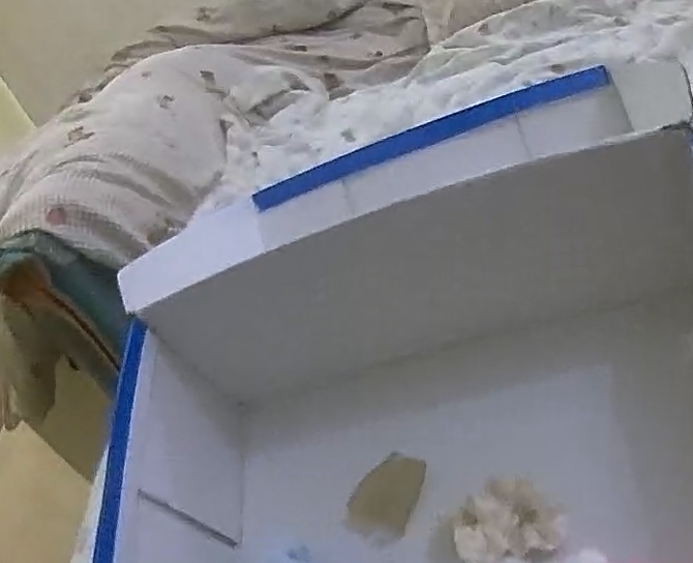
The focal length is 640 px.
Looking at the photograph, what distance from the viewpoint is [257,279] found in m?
0.366

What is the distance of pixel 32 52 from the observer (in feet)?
5.449

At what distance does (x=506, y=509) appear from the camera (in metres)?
0.312

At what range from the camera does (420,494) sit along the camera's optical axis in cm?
34.9

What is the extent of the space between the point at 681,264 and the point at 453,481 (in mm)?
185

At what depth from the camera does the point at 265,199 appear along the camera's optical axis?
23.81 inches

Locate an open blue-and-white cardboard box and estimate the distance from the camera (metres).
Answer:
[514,285], 0.361 metres

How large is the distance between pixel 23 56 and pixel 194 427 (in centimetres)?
174.1

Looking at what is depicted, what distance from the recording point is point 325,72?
133.6cm

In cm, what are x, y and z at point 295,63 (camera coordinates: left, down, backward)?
(12.0, -48.7, -135.1)

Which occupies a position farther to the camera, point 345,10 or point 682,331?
point 345,10

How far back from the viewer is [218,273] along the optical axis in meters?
0.362

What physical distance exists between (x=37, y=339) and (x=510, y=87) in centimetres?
69.5

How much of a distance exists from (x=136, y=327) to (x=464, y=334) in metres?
0.206

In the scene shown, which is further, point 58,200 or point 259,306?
point 58,200

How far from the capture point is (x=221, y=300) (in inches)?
14.85

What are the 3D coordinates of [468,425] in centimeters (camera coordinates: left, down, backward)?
(-7.2, 8.4, -36.4)

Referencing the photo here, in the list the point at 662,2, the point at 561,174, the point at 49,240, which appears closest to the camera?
the point at 561,174
